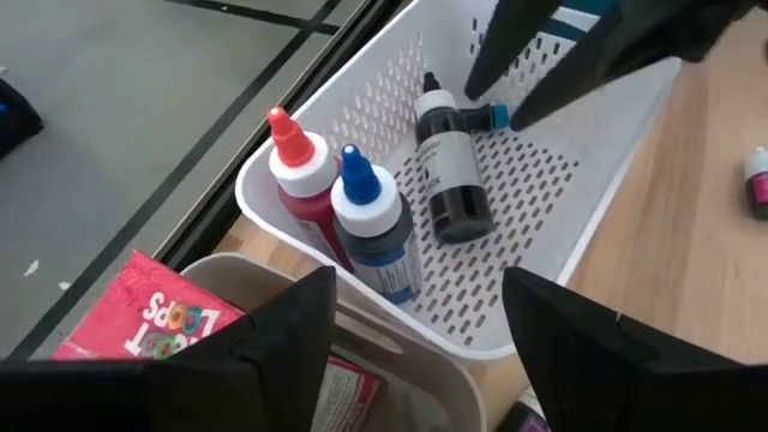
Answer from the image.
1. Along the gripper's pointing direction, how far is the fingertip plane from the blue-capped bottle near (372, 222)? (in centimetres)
Approximately 4.3 cm
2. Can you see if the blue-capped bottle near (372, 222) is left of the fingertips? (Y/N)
Y
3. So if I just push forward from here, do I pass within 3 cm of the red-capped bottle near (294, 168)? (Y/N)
N
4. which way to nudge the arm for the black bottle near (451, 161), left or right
Right
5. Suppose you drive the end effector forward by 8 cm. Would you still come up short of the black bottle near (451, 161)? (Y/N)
Y
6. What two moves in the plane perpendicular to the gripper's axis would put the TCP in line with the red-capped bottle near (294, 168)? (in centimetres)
4.8 cm to the left, 2.1 cm up
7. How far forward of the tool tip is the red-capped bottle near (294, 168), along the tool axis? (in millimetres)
Approximately 60 mm
